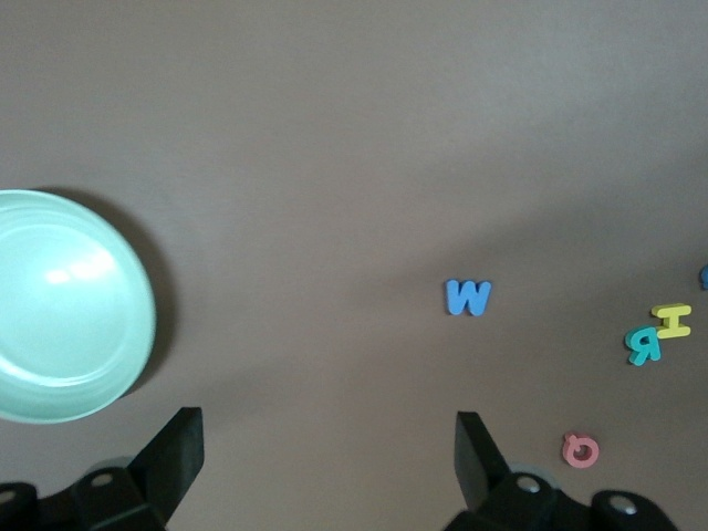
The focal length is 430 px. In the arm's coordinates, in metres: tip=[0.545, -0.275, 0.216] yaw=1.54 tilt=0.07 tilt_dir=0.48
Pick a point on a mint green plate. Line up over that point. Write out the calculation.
Mint green plate: at (77, 303)
Spot straight below the gripper: (337, 303)
Gap right in the picture ~ -0.226 m
Gap up in the picture ~ 0.008 m
Picture right, in the arm's axes = (cos(yaw), sin(yaw)) = (cos(1.54), sin(1.54)) = (0.031, 1.000)
Picture up, in the arm's axes = (-sin(yaw), cos(yaw)) = (-1.000, 0.031)
Move = gap right * picture right + gap up * picture up = -0.226 * (0.031, 1.000) + 0.008 * (-1.000, 0.031) = (-0.015, -0.226) m
Target = tip + move = (0.545, -0.275) + (-0.015, -0.226) = (0.530, -0.501) m
Length of the move = sqrt((-0.015)**2 + (-0.226)**2) = 0.226 m
Lined up before moving (within 0.02 m)? 0.226 >= 0.02, so no
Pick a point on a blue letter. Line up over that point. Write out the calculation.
Blue letter: at (472, 295)
Spot straight below the gripper: (337, 303)
Gap right in the picture ~ 0.120 m
Gap up in the picture ~ 0.005 m
Picture right, in the arm's axes = (cos(yaw), sin(yaw)) = (cos(1.54), sin(1.54)) = (0.031, 1.000)
Picture up, in the arm's axes = (-sin(yaw), cos(yaw)) = (-1.000, 0.031)
Move = gap right * picture right + gap up * picture up = 0.120 * (0.031, 1.000) + 0.005 * (-1.000, 0.031) = (-0.001, 0.120) m
Target = tip + move = (0.545, -0.275) + (-0.001, 0.120) = (0.544, -0.155) m
Length of the move = sqrt((-0.001)**2 + 0.120**2) = 0.120 m
Lined up before moving (within 0.02 m)? 0.120 >= 0.02, so no
